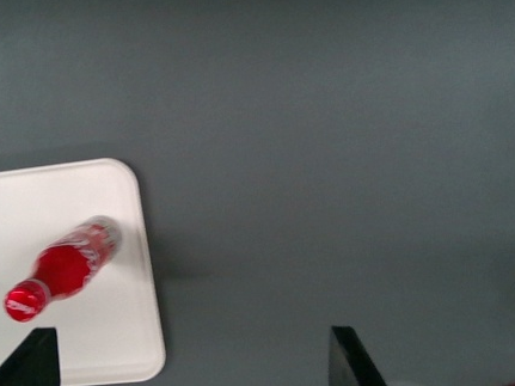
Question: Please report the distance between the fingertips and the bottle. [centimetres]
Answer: 24.5

